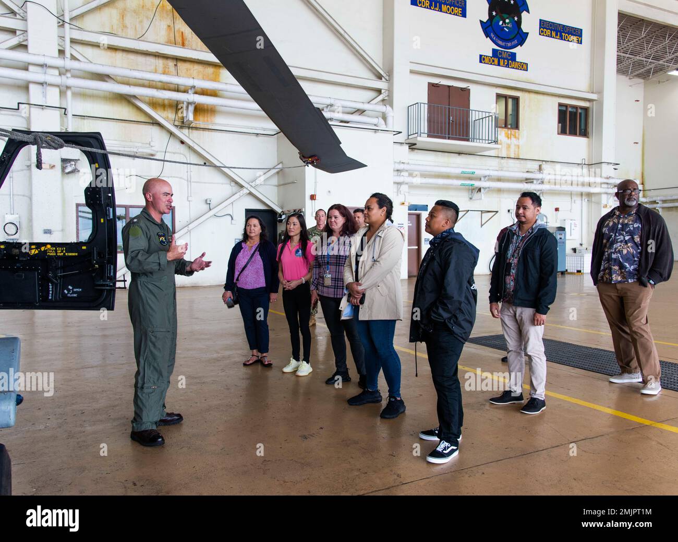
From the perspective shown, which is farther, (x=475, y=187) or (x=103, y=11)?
(x=475, y=187)

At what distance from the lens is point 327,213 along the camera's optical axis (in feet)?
15.6

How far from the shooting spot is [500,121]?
17.9m

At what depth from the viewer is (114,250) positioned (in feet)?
10.5

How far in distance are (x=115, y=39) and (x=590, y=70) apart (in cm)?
1736

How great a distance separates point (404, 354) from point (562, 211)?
1645 cm

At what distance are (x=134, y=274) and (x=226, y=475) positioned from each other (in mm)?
1508

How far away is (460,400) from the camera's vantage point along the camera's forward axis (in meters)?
3.08

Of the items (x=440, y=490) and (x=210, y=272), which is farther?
(x=210, y=272)

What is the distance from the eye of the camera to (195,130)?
44.2 ft

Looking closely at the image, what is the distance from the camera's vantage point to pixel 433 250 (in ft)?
10.4

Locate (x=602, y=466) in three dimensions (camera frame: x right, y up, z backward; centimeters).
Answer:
(156, -115, -286)

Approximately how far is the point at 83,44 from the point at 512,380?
13.0m

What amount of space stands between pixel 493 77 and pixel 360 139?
6.63 metres

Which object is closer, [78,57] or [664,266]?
[664,266]

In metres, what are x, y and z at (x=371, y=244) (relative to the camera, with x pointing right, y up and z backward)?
(0.25, 0.21, -3.76)

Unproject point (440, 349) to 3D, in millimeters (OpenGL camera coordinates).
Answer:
(639, -494, -3041)

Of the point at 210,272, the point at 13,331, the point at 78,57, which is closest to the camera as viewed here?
the point at 13,331

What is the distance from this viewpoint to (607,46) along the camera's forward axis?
1866cm

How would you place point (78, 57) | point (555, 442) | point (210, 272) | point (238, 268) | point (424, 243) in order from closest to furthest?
point (555, 442) < point (238, 268) < point (78, 57) < point (210, 272) < point (424, 243)

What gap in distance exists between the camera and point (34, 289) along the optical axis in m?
2.95

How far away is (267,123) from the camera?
14.3 metres

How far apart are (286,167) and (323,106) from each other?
210 centimetres
